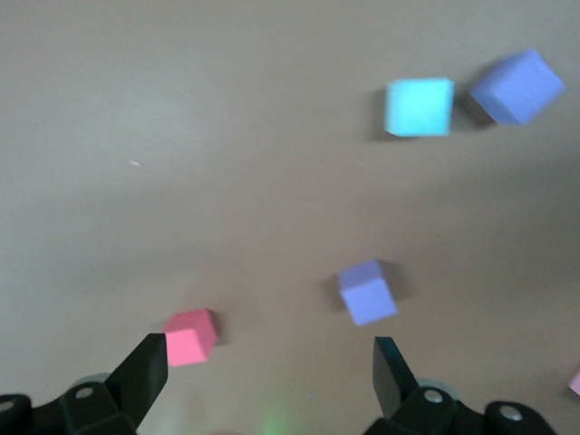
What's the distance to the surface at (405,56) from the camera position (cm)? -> about 44.7 centimeters
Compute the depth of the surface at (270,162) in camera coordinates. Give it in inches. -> about 19.7 inches
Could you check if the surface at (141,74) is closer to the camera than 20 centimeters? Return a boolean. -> false
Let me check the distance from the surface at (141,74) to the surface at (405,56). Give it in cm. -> about 35.1 centimeters
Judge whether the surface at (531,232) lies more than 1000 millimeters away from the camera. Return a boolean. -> false
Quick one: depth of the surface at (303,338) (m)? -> about 0.583 meters
